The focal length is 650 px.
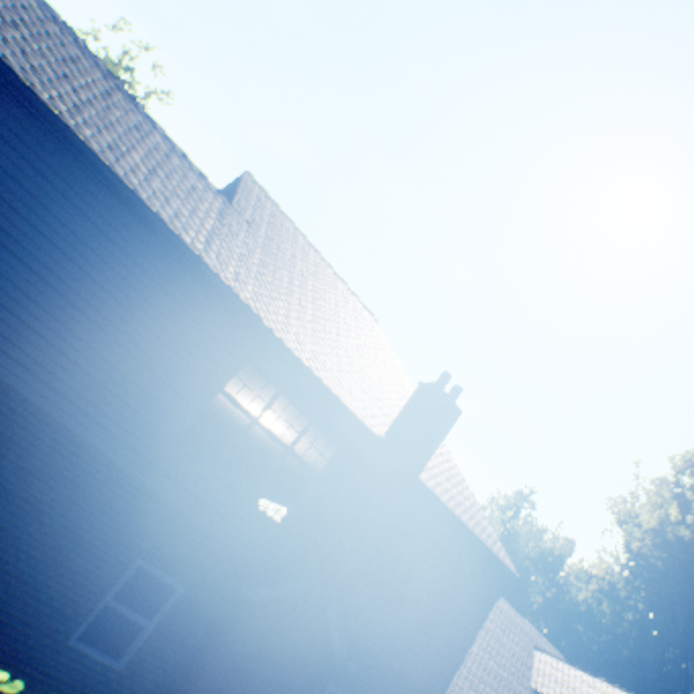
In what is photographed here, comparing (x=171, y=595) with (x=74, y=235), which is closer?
(x=74, y=235)

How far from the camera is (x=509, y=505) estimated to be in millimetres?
67251

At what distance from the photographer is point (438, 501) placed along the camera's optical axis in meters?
14.5

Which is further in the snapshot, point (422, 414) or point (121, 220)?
point (422, 414)

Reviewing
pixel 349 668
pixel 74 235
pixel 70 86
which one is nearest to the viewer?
pixel 74 235

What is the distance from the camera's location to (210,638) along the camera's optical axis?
12201mm

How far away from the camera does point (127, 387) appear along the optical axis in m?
11.6

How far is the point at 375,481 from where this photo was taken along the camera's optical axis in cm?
1340

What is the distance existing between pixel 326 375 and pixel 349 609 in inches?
197

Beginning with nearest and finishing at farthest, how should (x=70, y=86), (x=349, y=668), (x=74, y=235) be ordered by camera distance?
(x=74, y=235)
(x=70, y=86)
(x=349, y=668)

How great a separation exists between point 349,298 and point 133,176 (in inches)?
325

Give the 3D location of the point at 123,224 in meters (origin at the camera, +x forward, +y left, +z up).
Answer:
(11.56, 3.55, 1.97)

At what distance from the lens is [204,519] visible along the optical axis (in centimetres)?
1223

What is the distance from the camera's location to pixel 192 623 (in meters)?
12.1

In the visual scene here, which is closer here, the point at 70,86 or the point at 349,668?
the point at 70,86

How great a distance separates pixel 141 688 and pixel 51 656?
1627 mm

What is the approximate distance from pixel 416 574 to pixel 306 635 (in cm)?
639

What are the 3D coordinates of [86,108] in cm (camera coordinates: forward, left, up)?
(1189, 420, 393)

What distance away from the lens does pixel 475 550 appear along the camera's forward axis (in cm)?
1559

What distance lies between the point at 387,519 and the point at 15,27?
10.8 m

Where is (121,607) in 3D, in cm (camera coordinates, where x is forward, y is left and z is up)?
(1151, 366, -439)

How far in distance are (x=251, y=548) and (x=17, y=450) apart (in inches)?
169

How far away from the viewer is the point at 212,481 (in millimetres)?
12310
